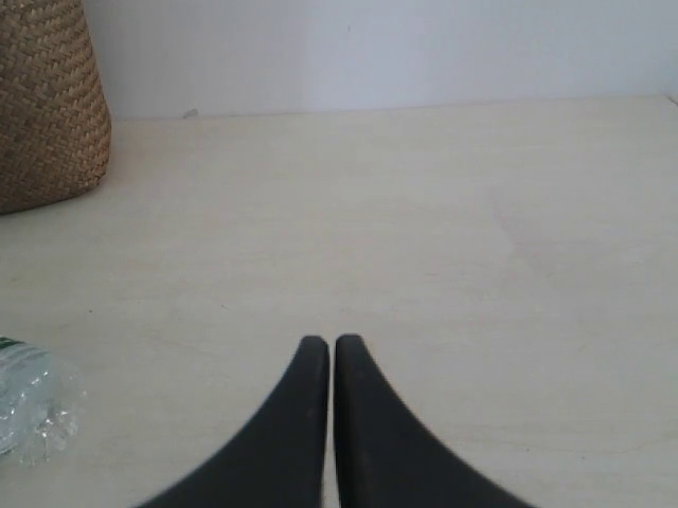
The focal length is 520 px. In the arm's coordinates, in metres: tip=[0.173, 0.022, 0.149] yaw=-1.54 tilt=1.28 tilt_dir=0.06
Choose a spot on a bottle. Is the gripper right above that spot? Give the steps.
Bottle: at (40, 392)
Spot straight below the gripper: below the image
Gap right in the image ≈ -0.200 m
Gap up in the image ≈ 0.131 m
Image right, in the arm's axes = (cos(yaw), sin(yaw)) = (cos(-1.54), sin(-1.54)) = (0.031, -1.000)
Image up, in the arm's axes = (-sin(yaw), cos(yaw)) = (1.000, 0.031)
Move = gap right × image right + gap up × image up = -0.200 × (0.031, -1.000) + 0.131 × (1.000, 0.031) = (0.125, 0.204) m
Goal = tip + move = (0.173, 0.022) + (0.125, 0.204) = (0.298, 0.226) m
Distance to move = √(0.125² + 0.204²) = 0.239 m
Lined up (within 0.02 m)? 0.239 ≥ 0.02, so no
